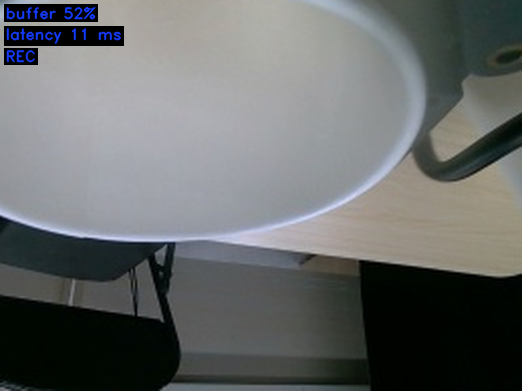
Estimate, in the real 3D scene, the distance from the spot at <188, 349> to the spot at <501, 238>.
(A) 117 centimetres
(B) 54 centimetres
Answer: (A)
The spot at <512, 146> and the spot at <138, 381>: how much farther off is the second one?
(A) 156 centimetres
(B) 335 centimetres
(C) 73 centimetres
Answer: (C)
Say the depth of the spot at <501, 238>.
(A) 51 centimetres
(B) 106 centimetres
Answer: (A)
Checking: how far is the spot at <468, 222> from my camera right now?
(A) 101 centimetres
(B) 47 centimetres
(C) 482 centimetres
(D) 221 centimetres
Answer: (B)
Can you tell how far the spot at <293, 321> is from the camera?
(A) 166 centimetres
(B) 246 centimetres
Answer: (A)
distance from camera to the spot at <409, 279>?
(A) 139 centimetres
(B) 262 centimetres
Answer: (A)
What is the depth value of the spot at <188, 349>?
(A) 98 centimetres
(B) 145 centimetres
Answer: (B)
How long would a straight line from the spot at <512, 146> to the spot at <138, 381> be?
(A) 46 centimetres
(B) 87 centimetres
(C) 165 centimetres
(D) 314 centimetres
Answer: (B)
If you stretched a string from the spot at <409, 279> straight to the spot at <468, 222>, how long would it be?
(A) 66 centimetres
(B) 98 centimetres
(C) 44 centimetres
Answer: (B)
